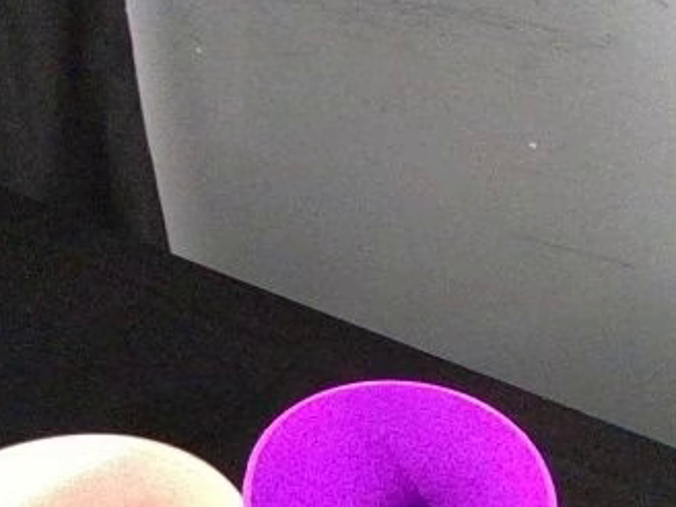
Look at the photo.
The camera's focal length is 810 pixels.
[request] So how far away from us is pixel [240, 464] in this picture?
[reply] About 0.409 m
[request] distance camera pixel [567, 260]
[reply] About 0.745 m
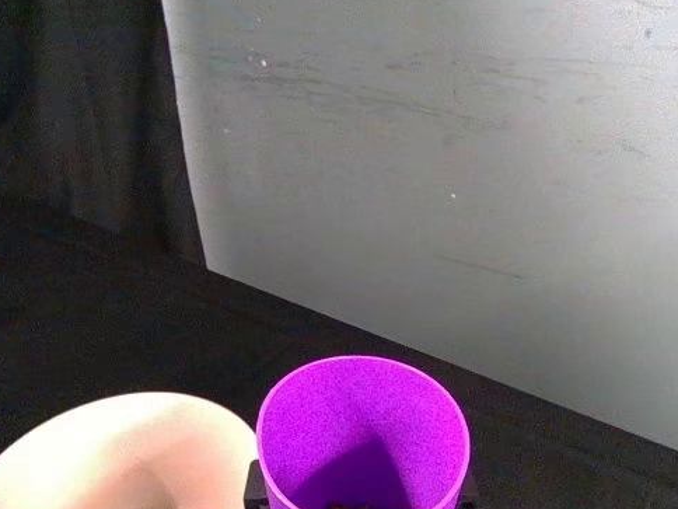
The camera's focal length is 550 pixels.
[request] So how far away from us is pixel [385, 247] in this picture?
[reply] About 0.817 m
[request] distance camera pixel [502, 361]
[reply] About 0.775 m
